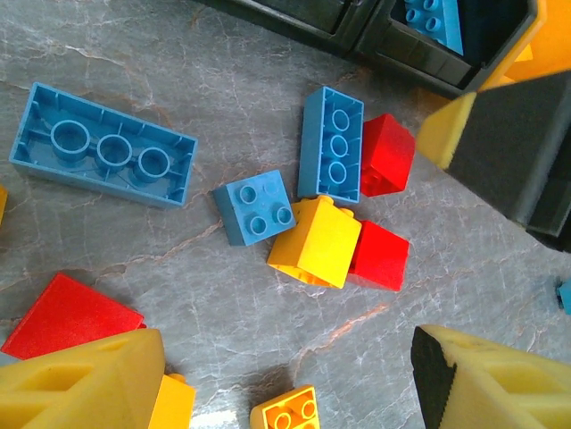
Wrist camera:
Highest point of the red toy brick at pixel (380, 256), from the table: 3.1 cm
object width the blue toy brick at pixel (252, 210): 3.6 cm
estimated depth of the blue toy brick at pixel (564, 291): 37.7 cm
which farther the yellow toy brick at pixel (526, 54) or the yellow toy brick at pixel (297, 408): The yellow toy brick at pixel (526, 54)
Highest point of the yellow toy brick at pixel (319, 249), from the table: 3.2 cm
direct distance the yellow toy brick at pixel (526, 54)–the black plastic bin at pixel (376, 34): 21.1 cm
